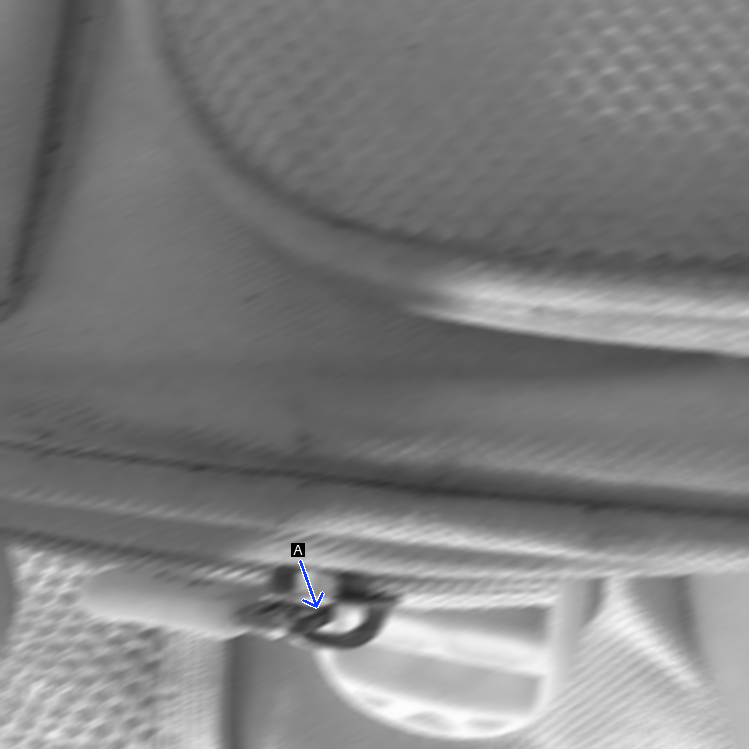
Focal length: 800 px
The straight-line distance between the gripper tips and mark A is 13 millimeters.
